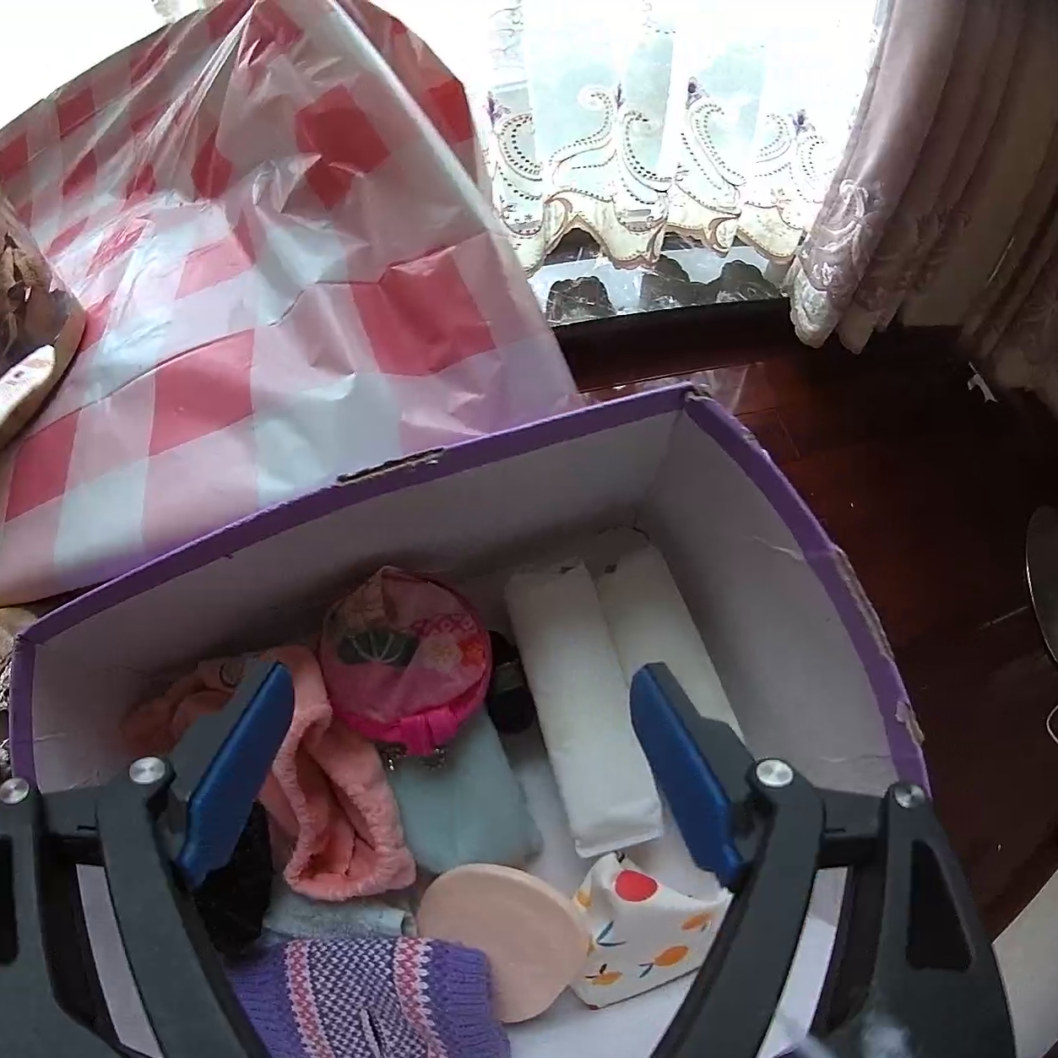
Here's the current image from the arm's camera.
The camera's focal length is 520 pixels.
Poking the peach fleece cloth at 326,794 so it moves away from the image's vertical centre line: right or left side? right
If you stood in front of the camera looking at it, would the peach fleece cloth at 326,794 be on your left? no
